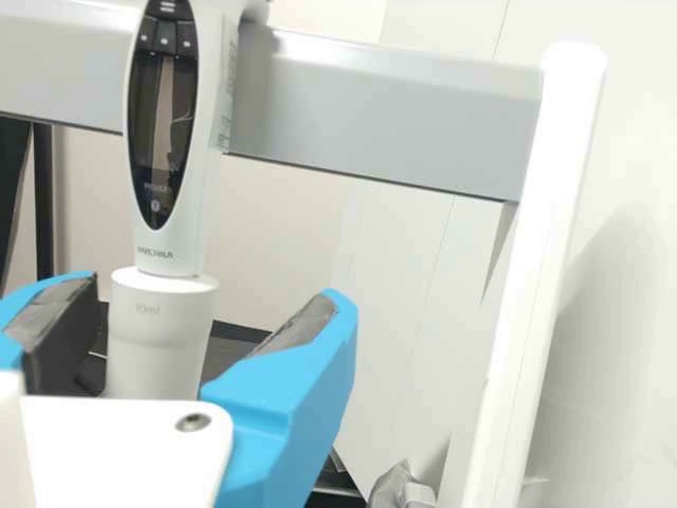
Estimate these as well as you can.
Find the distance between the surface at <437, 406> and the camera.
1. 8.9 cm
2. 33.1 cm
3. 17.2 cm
2.
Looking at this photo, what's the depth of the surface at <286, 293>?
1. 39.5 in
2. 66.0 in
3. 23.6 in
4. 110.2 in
1.
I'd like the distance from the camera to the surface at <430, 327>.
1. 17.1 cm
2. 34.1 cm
2.
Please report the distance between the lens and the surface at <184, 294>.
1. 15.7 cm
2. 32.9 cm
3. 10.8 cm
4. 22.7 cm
1.
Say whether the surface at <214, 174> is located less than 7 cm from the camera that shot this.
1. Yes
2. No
2.
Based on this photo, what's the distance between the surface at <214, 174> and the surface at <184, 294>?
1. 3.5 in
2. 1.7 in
2.
